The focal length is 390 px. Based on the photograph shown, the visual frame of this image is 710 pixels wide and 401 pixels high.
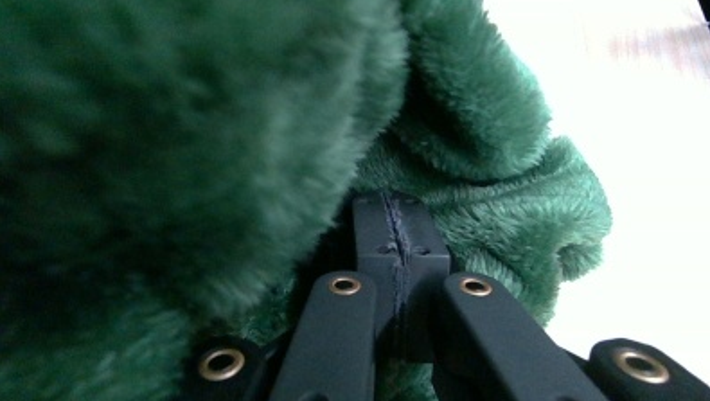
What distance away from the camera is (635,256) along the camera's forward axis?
0.142 m

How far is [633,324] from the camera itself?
12.8 centimetres

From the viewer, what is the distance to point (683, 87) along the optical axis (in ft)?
0.646

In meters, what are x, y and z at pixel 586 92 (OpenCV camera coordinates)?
(0.111, -0.052, 0.188)

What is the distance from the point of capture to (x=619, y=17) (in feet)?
0.737

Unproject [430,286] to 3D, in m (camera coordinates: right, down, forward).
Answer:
(0.015, 0.017, 0.078)

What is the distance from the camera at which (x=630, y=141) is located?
17.3 centimetres

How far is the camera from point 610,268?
139 millimetres

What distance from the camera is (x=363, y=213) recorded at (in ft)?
0.300

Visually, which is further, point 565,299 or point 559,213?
point 565,299

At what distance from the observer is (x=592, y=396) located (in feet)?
0.154

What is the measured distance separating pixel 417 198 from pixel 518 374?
53mm

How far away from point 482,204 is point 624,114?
139 millimetres

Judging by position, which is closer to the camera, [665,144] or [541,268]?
[541,268]

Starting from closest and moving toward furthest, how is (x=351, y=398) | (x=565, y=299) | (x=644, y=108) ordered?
(x=351, y=398)
(x=565, y=299)
(x=644, y=108)

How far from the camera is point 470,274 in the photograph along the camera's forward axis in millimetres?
75

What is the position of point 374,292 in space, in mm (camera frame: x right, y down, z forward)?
(3, 16, 68)

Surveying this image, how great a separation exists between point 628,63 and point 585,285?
13.6 centimetres

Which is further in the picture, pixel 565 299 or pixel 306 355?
pixel 565 299

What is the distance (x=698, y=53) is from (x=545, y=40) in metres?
0.087

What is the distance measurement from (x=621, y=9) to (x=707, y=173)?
0.389 ft

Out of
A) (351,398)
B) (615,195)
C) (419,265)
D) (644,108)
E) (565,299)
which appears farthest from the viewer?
(644,108)
